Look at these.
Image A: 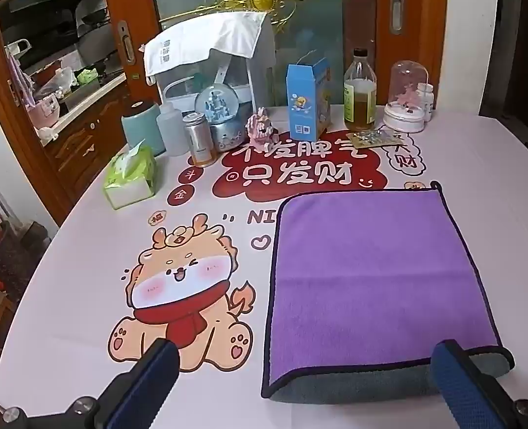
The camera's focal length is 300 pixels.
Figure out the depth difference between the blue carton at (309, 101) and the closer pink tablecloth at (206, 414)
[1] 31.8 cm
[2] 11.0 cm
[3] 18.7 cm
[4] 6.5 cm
1
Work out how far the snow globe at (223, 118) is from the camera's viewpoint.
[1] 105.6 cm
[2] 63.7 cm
2
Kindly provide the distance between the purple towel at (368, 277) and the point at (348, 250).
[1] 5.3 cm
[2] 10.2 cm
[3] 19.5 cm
1
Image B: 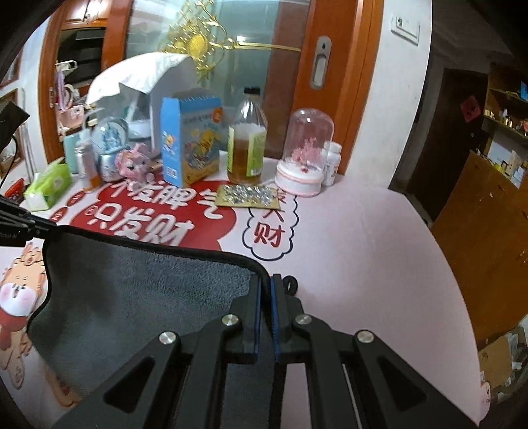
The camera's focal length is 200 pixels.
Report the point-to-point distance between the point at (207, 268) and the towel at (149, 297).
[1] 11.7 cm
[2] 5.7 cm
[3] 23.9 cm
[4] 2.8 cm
2
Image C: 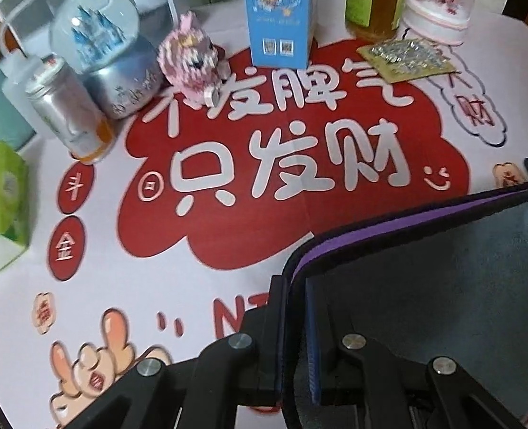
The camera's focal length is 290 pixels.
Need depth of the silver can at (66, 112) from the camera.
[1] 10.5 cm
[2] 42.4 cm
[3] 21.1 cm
3
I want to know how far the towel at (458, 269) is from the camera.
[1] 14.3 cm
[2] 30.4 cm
1
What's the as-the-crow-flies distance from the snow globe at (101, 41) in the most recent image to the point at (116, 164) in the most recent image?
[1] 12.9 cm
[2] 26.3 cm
1
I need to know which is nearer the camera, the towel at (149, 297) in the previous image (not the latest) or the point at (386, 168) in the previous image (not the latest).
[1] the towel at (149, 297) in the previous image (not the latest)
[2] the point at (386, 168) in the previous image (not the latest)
1
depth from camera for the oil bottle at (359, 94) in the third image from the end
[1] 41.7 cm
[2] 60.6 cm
2
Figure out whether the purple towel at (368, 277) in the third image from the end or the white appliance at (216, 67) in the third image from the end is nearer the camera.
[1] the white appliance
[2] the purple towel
2
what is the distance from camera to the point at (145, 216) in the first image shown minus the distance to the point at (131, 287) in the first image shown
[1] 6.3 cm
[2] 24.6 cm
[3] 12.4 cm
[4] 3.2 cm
3
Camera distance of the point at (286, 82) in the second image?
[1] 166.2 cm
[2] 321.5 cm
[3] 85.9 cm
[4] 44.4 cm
4
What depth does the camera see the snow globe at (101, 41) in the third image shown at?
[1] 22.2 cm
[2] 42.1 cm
1
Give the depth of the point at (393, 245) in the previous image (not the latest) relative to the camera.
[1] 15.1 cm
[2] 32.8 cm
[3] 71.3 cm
2
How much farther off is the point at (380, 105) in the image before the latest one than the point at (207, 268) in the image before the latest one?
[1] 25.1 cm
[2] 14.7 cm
1
